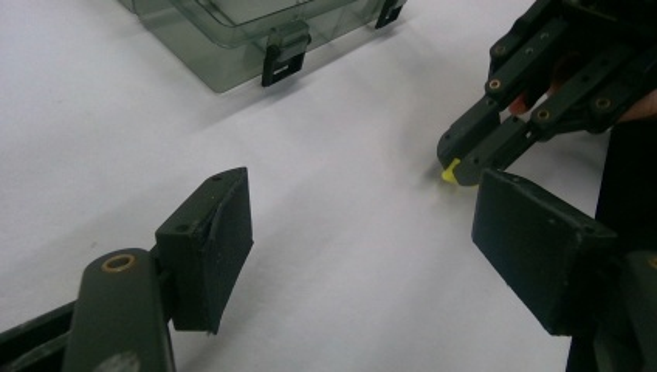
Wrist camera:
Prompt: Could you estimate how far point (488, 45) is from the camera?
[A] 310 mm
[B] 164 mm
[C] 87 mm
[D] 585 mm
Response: [A]

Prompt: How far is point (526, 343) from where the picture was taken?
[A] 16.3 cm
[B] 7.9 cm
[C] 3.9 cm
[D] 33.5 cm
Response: [A]

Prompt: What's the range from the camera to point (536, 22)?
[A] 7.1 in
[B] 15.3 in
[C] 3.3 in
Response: [A]

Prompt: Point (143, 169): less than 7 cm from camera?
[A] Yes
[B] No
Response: [B]

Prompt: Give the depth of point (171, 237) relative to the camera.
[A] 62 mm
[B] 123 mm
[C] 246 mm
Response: [A]

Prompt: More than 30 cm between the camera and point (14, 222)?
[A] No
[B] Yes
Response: [A]

